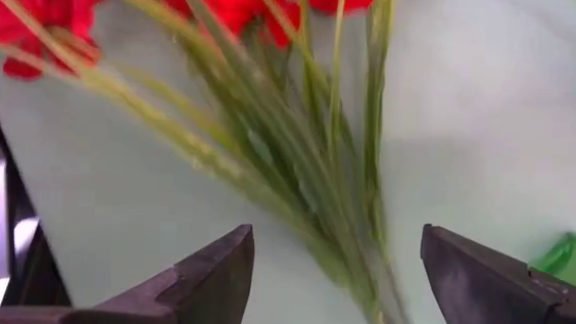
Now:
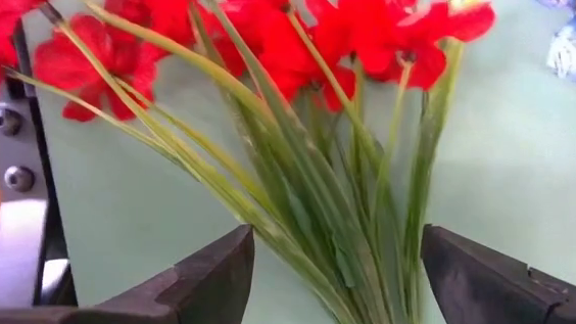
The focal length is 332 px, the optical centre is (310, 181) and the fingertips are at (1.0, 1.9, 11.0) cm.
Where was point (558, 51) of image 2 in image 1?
out of view
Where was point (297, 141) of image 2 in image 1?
[249, 76]
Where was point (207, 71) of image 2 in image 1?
[149, 10]
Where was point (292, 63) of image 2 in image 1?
out of view
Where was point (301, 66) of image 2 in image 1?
out of view
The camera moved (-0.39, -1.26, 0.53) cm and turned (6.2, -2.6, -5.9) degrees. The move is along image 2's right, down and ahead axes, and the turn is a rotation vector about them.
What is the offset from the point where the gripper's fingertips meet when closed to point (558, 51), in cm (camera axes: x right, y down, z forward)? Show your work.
Same point in image 1: out of view, so can't triangulate
Depth by eye ≈ 12.4 cm
Right of the camera = (x - centre x) * depth / focal length = (558 - 310) * 12.4 / 332 = 9.3 cm
Down from the camera = (y - centre y) * depth / focal length = (51 - 181) * 12.4 / 332 = -4.9 cm
Offset = (right, down, depth) - fingertips = (9.3, -4.9, 12.4) - (1.0, 1.9, 11.0) = (8.3, -6.8, 1.4) cm
Is that point where the fingertips would close? no
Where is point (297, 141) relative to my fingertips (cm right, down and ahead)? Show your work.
Same point in image 1: (249, 76)
Lens distortion: small
Without the rotation = (249, 76) rotated by (-6.2, 2.6, 5.9) degrees = (275, 110)
Shift in y = 110 - 141 = -31 px
Pixels from centre = 110 - 181 = -71 px
Depth = (focal length * move down - pixels from centre * move ahead) / shift = (332 * (-1.26) - (-71) * 0.53) / (-31) = (-418.32 - (-37.63)) / (-31) = -380.69 / (-31) = 12.3 cm
Right of the camera = (x - centre x) * depth / focal length = (297 - 310) * 12.3 / 332 = -0.5 cm
Down from the camera = (y - centre y) * depth / focal length = (141 - 181) * 12.3 / 332 = -1.5 cm
Offset = (right, down, depth) - fingertips = (-0.5, -1.5, 12.3) - (1.0, 1.9, 11.0) = (-1.5, -3.4, 1.3) cm
Is that point where the fingertips would close? no
